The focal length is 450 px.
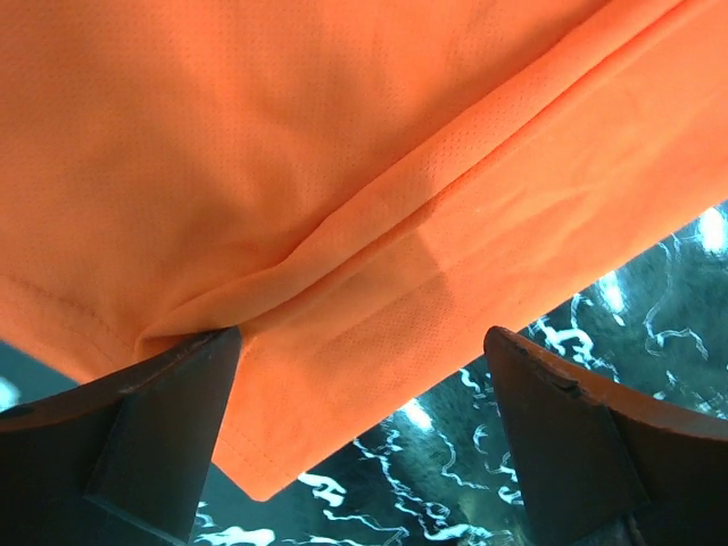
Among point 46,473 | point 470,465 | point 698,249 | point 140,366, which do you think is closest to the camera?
point 46,473

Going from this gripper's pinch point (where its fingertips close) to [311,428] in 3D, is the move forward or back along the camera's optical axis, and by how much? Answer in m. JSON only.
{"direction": "forward", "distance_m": 0.023}

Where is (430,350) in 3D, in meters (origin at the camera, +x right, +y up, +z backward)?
(0.024, -0.028, -0.167)

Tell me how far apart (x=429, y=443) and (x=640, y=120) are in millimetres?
171

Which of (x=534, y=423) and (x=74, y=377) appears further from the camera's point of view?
(x=74, y=377)

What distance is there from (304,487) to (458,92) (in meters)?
0.19

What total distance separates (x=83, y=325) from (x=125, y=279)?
0.066ft

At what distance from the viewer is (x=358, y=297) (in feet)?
0.50

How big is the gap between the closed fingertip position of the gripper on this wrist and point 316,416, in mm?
44

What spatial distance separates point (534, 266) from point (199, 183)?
119mm

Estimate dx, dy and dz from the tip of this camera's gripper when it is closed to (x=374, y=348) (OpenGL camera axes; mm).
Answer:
(5, -7, -14)

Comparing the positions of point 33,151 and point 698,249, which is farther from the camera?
point 698,249

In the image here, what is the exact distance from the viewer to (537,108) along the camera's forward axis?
131mm

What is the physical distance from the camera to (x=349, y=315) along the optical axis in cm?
15.6

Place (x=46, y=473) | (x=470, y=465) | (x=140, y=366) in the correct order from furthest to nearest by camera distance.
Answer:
(x=470, y=465)
(x=140, y=366)
(x=46, y=473)

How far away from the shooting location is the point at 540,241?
0.16 metres

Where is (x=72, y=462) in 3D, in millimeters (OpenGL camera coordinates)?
(-45, -28, -67)

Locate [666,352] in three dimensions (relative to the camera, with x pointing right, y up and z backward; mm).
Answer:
(167, -42, -245)

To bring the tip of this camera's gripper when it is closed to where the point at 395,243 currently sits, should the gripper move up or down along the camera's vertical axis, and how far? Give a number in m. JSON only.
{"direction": "up", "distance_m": 0.030}

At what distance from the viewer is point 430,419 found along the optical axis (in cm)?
21.7

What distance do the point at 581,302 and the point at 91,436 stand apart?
192 mm

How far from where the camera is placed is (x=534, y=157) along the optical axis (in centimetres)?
14.3

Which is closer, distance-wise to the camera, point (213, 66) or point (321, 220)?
point (213, 66)

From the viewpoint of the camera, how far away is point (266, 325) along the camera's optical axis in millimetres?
146

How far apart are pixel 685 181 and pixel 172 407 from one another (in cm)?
18.4

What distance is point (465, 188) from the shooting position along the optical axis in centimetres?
13.7

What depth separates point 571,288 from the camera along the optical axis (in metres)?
0.17
